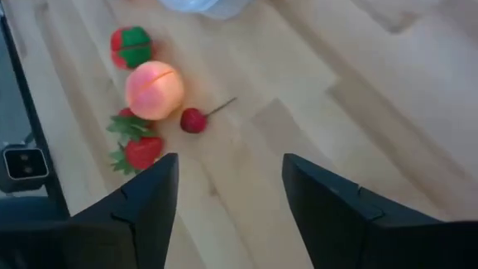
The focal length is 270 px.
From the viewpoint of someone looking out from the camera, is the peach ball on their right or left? left
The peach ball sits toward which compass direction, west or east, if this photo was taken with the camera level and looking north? west
